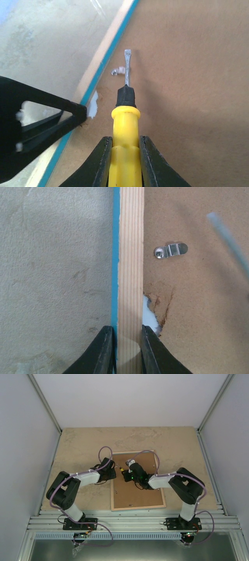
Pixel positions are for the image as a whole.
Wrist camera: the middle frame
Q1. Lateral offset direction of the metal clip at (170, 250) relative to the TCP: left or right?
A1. right

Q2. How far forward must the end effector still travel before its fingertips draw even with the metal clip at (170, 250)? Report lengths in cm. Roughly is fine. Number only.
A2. 3

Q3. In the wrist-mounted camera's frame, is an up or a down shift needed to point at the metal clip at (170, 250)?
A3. up

